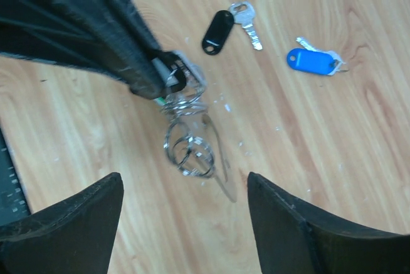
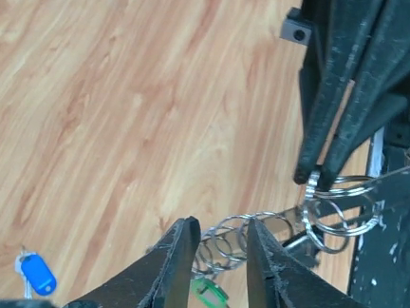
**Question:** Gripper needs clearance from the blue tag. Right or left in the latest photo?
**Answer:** Right

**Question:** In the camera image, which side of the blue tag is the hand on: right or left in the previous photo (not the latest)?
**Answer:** Left

